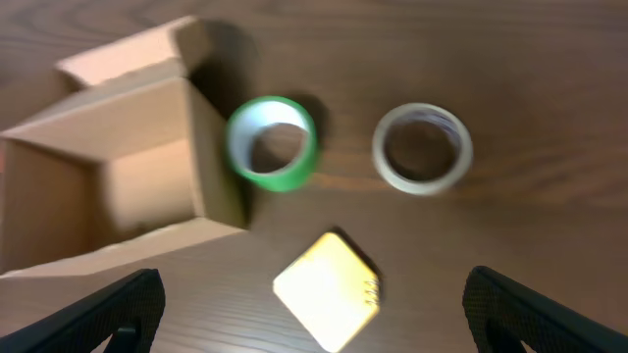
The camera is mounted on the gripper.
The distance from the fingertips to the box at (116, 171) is 37.5 cm.
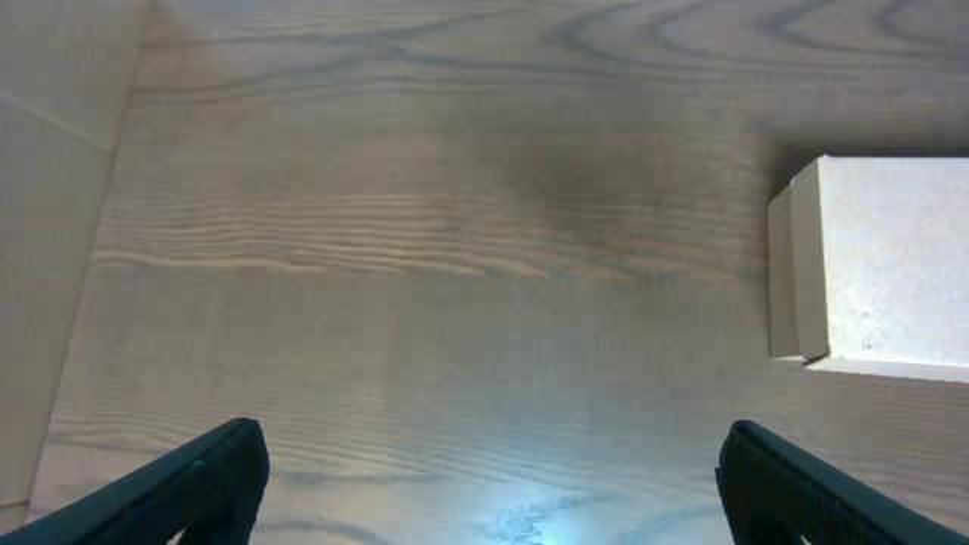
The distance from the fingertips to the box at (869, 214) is 34.1 cm.
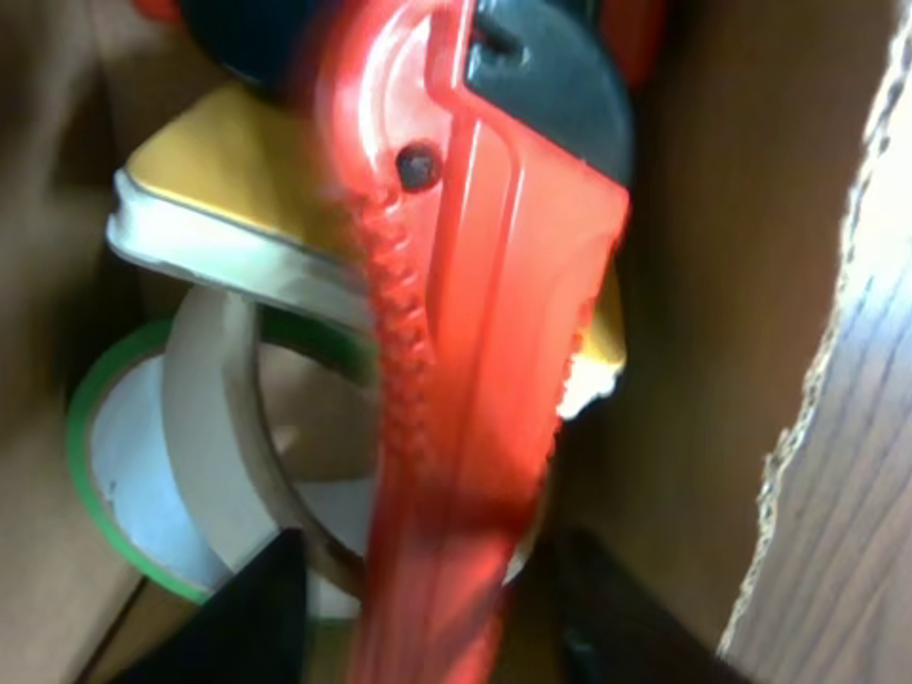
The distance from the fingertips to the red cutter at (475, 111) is 6.5 cm.
